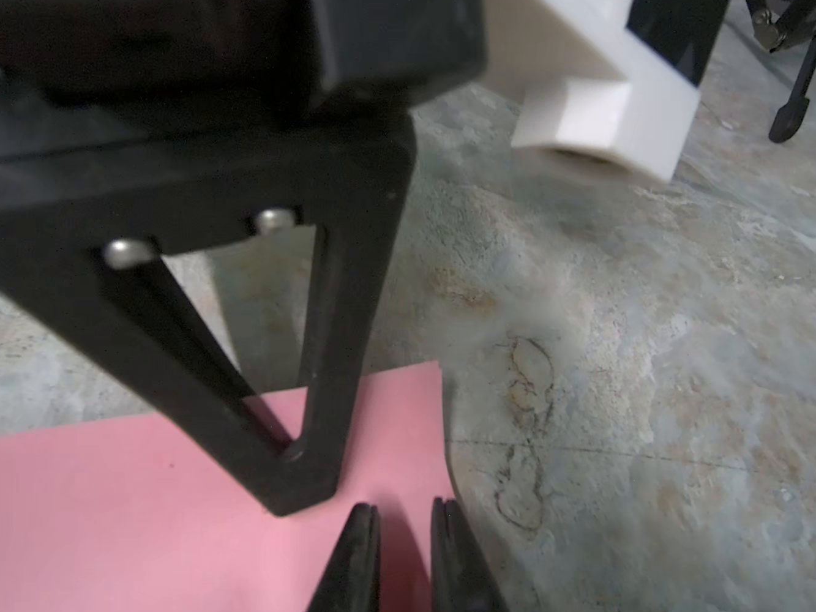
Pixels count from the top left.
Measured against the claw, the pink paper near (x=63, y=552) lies left.
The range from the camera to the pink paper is 91 millimeters.
